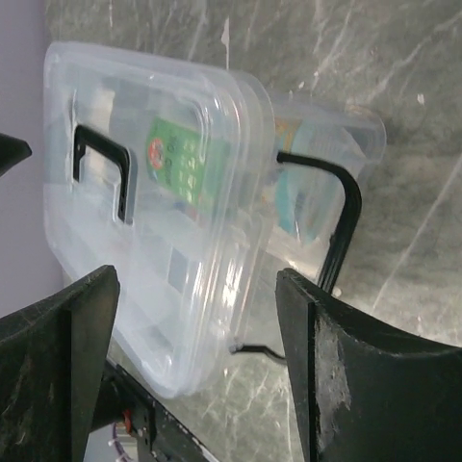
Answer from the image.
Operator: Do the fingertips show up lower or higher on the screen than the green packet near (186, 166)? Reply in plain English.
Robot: In the 2D image, the fingertips appear lower than the green packet near (186, 166).
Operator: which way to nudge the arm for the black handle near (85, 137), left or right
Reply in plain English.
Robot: The answer is left.
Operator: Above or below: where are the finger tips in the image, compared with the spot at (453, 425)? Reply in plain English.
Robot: In the image, the finger tips are above the spot at (453, 425).
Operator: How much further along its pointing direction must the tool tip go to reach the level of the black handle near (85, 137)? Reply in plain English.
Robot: The black handle near (85, 137) is 11.3 centimetres ahead.
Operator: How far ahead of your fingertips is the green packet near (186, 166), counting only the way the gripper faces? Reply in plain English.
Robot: 4.5 centimetres along the approach axis.
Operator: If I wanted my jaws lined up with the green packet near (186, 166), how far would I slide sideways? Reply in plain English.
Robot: Looks like 0.8 centimetres left.
